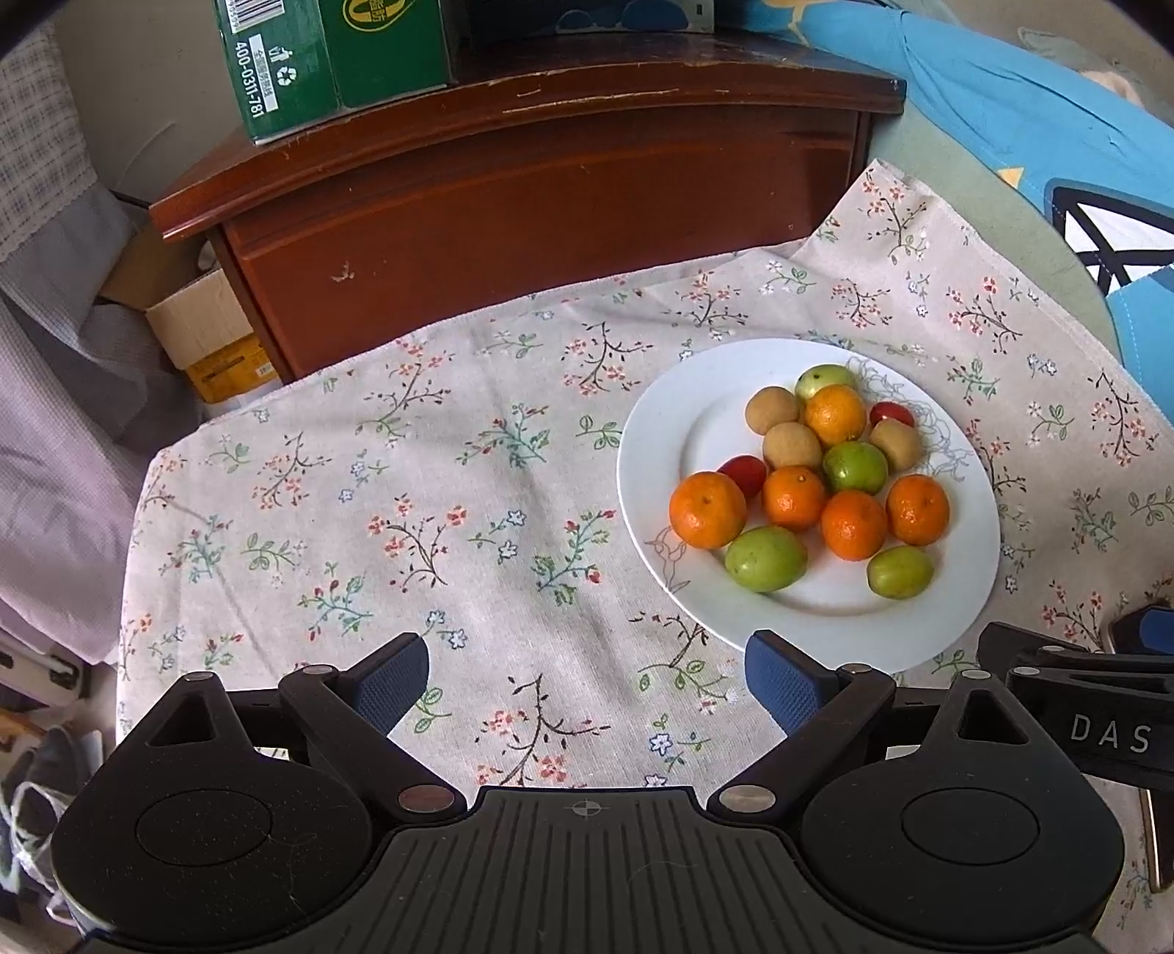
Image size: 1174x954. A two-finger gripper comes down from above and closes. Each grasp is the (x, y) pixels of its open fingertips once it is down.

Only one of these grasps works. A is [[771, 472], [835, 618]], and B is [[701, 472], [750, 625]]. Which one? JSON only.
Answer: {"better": "B", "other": "slips"}

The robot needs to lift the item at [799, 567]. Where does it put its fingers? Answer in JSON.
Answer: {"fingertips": [[666, 495], [812, 592]]}

